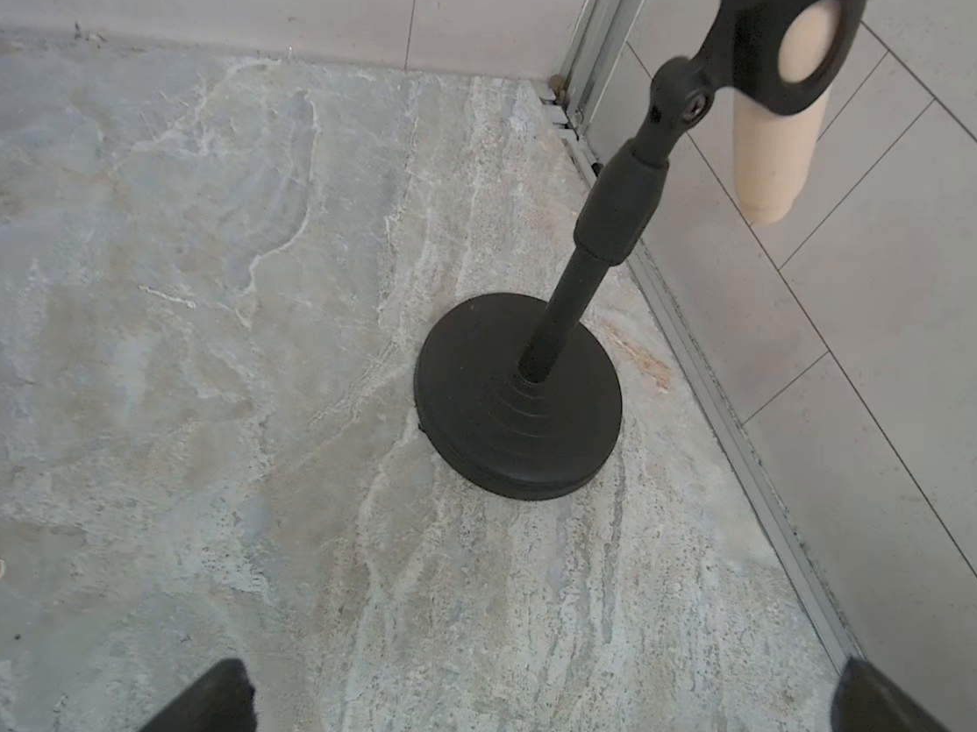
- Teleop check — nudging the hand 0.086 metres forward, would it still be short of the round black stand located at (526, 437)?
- Yes.
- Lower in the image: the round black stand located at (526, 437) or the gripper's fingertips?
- The gripper's fingertips.
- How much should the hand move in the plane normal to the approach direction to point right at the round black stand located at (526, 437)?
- Left by 0.005 metres, down by 0.088 metres.
